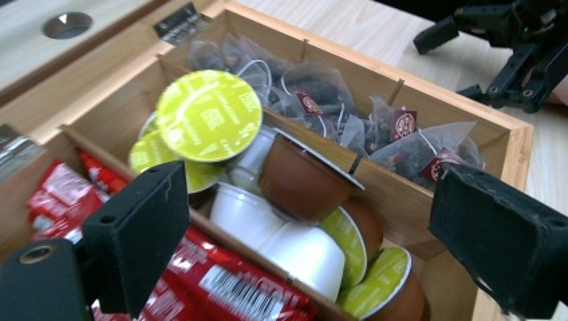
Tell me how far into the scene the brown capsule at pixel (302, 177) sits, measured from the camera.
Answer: Depth: 5.0 in.
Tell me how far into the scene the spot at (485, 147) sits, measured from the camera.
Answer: Depth: 7.1 in.
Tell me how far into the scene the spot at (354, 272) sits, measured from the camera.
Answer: Depth: 6.0 in.
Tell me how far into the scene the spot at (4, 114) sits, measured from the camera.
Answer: Depth: 5.6 in.
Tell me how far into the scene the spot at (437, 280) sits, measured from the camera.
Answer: Depth: 6.0 in.
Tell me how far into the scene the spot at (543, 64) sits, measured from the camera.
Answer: Depth: 8.5 in.
